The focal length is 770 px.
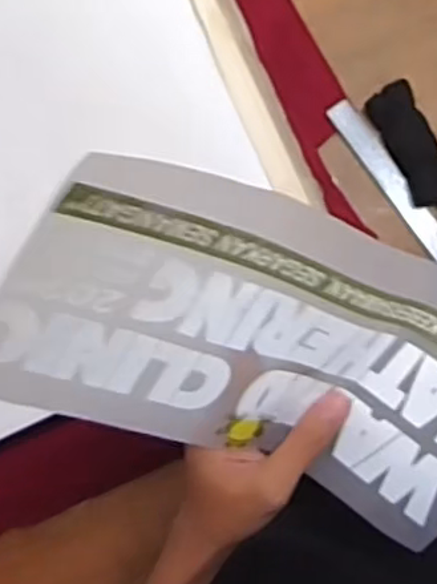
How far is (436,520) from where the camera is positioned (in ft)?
1.30

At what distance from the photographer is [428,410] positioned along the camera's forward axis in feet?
1.31

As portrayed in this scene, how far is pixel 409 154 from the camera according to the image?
0.80 metres

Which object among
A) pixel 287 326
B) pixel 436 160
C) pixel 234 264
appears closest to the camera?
pixel 234 264

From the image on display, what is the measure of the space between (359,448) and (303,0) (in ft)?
1.93

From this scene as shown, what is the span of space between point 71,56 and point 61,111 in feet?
0.15

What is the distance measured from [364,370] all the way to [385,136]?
1.496 ft

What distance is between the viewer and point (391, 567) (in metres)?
0.40

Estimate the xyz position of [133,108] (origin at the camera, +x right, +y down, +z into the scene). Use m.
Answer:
(-0.071, -0.155, 0.674)

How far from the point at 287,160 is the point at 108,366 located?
14.19 inches

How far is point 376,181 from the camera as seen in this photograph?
805 millimetres

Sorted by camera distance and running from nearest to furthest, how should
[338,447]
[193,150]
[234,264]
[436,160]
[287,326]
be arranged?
1. [234,264]
2. [287,326]
3. [338,447]
4. [193,150]
5. [436,160]

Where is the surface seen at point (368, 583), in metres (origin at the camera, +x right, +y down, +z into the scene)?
(0.082, 0.158, 0.402)

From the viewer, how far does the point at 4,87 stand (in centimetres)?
68.5

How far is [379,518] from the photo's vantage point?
1.330 ft

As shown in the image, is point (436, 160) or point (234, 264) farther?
point (436, 160)

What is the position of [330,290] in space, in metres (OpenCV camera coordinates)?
(0.052, -0.001, 0.353)

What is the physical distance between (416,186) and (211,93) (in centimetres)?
25.5

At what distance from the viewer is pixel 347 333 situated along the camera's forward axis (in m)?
0.38

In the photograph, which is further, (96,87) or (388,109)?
(388,109)

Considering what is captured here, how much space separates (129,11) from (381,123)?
0.28 metres

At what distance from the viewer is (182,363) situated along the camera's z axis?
0.36 m

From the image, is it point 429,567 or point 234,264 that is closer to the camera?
point 234,264
